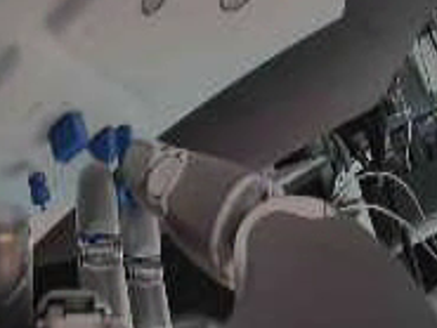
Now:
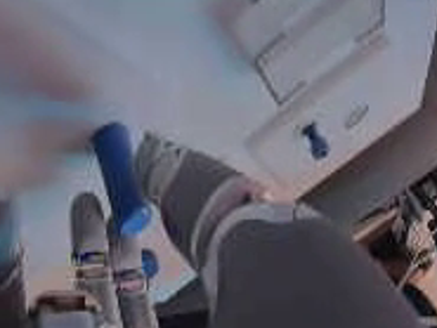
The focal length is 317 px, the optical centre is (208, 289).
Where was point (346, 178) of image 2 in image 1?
[246, 100]
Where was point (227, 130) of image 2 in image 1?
[3, 5]
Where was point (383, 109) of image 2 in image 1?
[286, 1]
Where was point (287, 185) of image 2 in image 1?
[149, 98]
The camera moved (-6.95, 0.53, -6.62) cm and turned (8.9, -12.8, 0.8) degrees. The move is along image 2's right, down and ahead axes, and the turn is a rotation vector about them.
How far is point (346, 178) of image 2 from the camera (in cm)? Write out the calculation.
In image 1: (246, 100)
Lens distortion: too large to triangulate
Depth by eye ≈ 37.3 cm
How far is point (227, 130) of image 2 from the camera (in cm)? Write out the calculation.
In image 1: (3, 5)
Lens distortion: too large to triangulate
Depth by eye ≈ 18.4 cm
